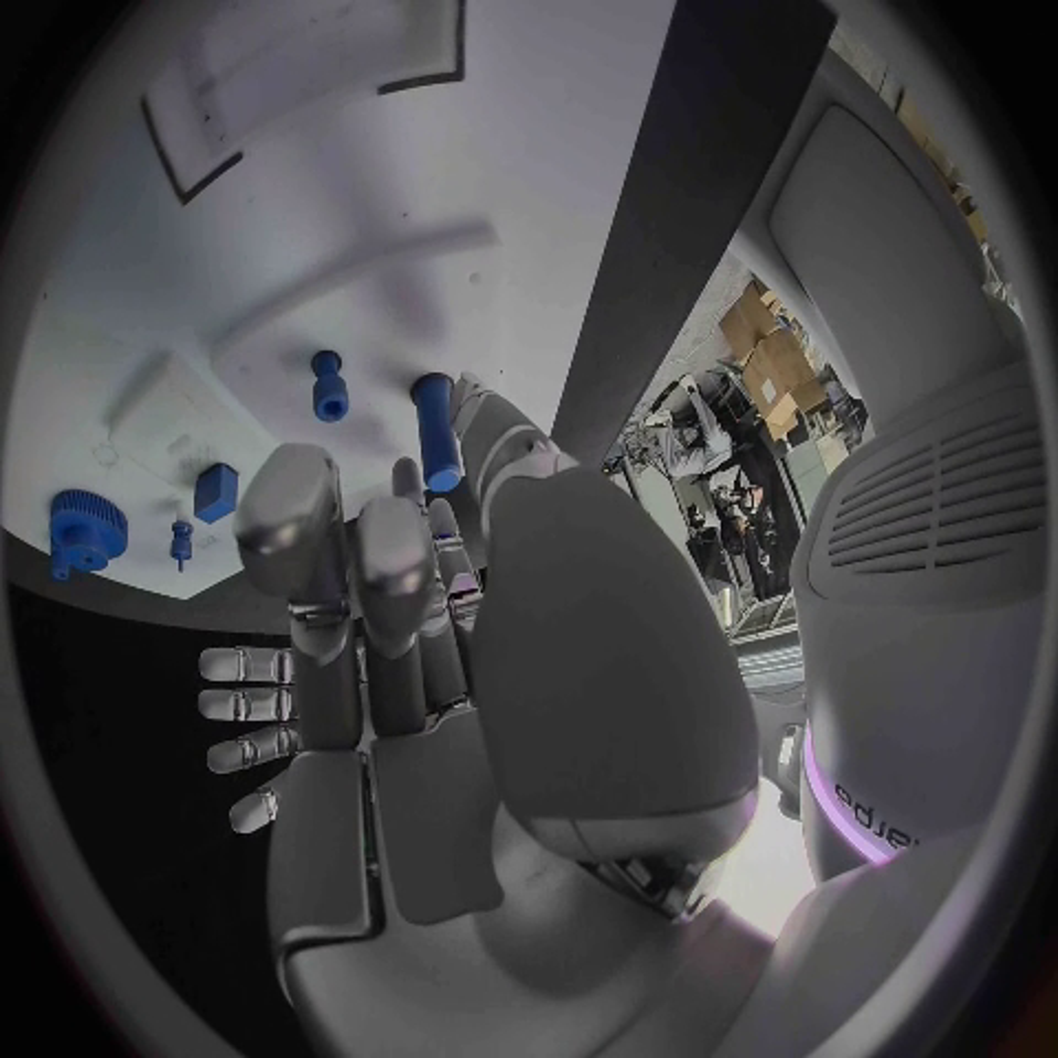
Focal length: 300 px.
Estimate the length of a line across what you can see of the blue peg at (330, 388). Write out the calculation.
Real size ≈ 2.3 cm
Endpoints: (328, 351), (332, 421)
Size in pixels = sqrt((332 - 328)^2 + (421 - 351)^2) = 70 px
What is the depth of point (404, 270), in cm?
8.1
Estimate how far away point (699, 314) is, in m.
1.497
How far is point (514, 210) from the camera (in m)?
0.078
